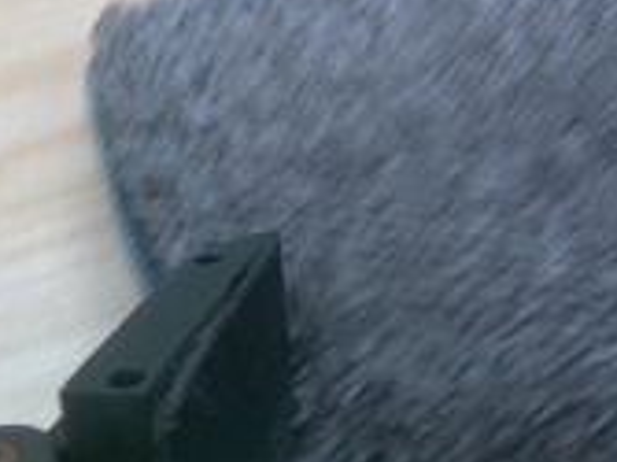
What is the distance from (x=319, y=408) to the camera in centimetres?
9.7

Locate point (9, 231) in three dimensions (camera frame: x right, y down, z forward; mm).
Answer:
(-52, 0, 156)

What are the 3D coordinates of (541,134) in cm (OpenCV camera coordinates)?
(3.4, -1.4, 11.3)

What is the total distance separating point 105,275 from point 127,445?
8.6 cm

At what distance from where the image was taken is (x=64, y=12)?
18.0 cm

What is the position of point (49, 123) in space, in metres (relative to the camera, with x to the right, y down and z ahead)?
(-0.048, -0.021, 0.167)

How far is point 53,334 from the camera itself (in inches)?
5.75

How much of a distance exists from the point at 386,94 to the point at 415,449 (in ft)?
0.174

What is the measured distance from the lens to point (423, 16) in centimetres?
12.9

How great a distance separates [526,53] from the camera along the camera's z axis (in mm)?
122

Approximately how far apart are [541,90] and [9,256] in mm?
97

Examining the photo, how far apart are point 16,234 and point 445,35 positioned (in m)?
0.085

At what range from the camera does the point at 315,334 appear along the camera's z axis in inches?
3.97

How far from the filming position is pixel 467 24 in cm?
12.7

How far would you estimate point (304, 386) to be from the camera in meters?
0.099

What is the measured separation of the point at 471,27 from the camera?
126 millimetres
